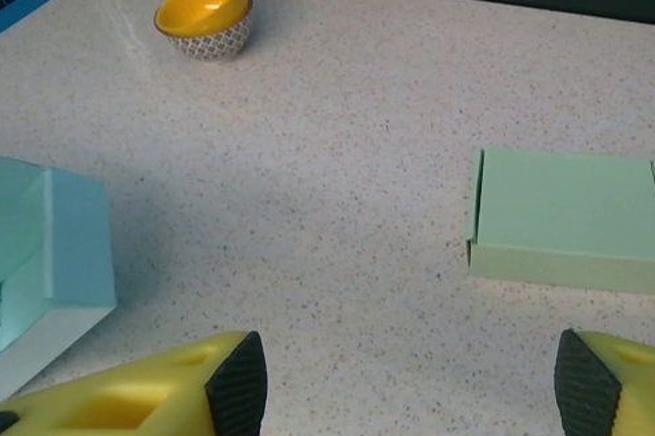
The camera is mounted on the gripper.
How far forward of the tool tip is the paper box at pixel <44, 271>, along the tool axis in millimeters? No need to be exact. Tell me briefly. 197 mm ahead.
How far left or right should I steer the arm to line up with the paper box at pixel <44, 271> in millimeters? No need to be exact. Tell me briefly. About 232 mm left.
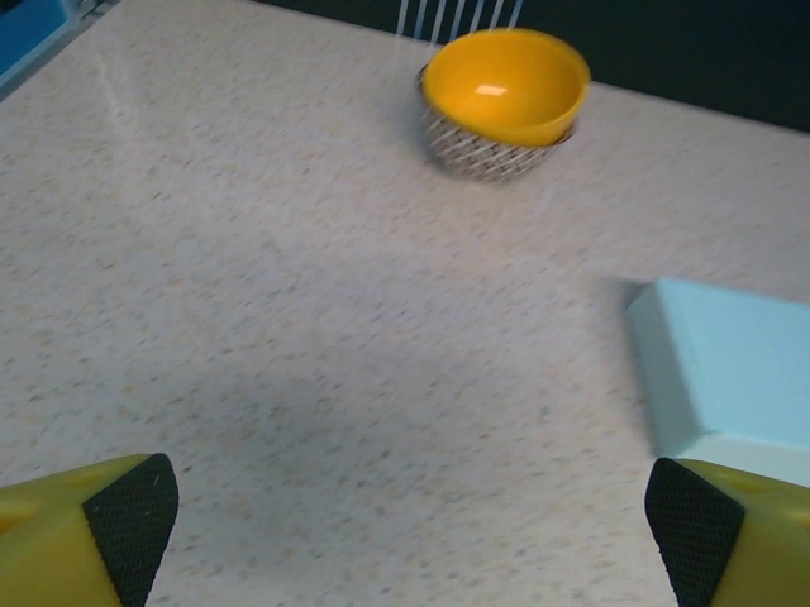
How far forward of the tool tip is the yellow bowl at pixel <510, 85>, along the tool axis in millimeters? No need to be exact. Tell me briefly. 347 mm ahead.
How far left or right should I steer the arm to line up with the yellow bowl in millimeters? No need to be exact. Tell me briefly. About 74 mm right.
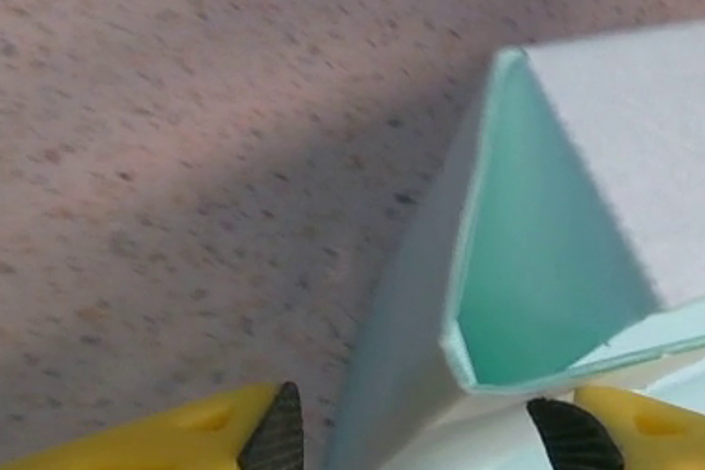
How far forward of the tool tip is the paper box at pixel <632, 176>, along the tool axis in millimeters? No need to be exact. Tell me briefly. 12 mm ahead.
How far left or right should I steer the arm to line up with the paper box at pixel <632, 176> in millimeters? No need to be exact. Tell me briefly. About 25 mm right.
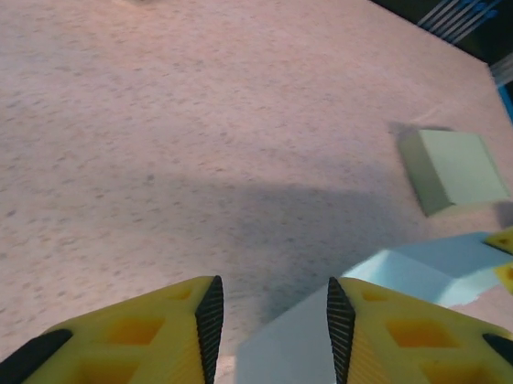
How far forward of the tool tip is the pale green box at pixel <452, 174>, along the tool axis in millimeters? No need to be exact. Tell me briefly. 331 mm ahead.
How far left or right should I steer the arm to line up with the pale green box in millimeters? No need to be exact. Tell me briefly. About 223 mm right.
